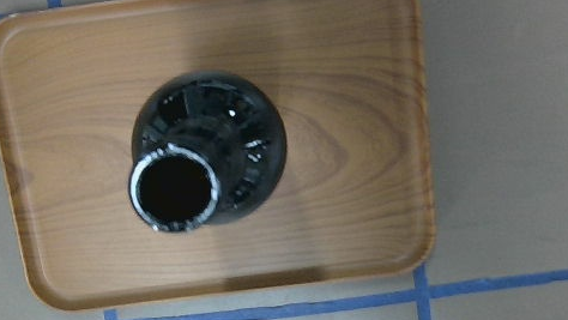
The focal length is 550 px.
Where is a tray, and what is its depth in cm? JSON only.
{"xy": [325, 41], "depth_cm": 39.5}
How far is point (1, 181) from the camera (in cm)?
41.9
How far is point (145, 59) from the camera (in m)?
0.400
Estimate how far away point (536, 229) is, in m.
0.421
